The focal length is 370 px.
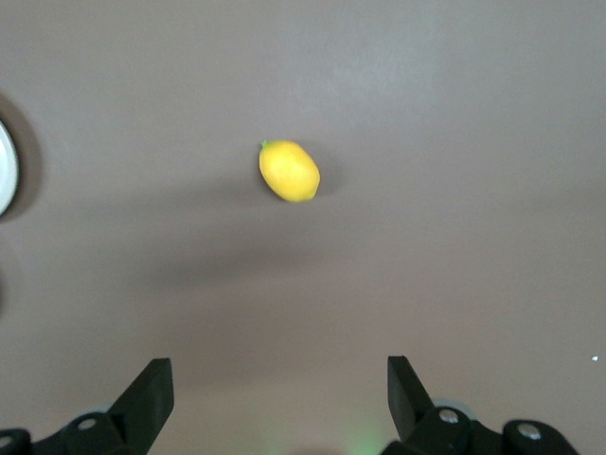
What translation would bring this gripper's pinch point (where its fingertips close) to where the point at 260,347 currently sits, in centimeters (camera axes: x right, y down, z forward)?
(-6.0, 12.9, 42.1)

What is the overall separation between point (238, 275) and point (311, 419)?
11.35 inches

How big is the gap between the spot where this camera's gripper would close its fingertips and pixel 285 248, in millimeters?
377

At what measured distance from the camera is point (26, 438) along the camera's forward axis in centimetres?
9.9

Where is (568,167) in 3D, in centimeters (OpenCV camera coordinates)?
(36.5, -8.6, 50.3)

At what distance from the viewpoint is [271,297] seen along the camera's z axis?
22.06 inches

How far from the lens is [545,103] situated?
1.577 ft

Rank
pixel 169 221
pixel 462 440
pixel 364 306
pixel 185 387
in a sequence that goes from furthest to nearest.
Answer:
1. pixel 185 387
2. pixel 364 306
3. pixel 169 221
4. pixel 462 440

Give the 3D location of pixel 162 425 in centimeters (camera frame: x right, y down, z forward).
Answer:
(-5.5, 7.5, 13.9)

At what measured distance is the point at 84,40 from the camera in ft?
1.520

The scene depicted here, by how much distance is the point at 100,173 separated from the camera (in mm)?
510

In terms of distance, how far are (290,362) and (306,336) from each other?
5.6 centimetres

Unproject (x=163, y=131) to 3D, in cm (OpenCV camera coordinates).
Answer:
(-19.2, -13.2, 49.4)

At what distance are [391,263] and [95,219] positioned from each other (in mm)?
438

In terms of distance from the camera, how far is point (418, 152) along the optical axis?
49.9cm

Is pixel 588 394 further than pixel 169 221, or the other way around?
pixel 588 394

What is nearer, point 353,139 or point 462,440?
point 462,440

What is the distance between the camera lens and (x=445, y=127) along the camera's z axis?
1.607 ft

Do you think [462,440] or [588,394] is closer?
[462,440]

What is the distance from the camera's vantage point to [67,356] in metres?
0.592

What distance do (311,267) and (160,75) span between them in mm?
334

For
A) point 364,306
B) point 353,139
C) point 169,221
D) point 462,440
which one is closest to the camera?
point 462,440

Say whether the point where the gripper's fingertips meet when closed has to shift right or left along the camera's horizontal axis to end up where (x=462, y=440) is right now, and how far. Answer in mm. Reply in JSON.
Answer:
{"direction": "right", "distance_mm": 52}

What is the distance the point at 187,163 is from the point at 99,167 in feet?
0.404

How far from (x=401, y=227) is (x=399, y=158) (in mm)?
98

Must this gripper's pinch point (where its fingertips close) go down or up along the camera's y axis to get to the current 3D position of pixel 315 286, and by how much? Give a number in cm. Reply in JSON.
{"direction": "down", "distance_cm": 2.7}

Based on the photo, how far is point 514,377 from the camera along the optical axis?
1.962ft
